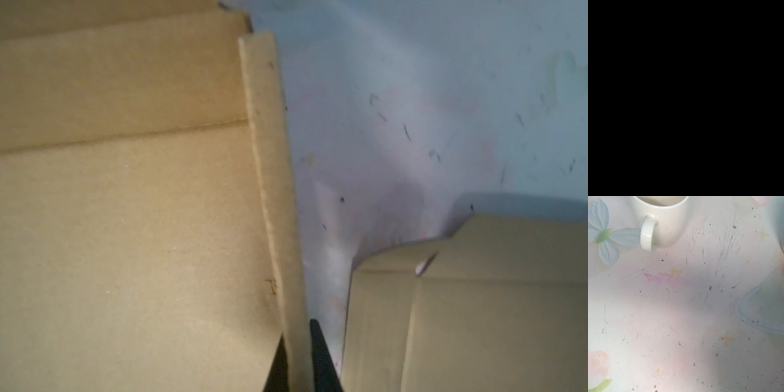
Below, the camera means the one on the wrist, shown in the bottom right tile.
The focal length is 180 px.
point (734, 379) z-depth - 10.5in
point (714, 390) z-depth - 10.3in
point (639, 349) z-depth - 10.8in
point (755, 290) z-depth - 12.6in
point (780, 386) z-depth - 10.6in
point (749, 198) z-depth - 15.3in
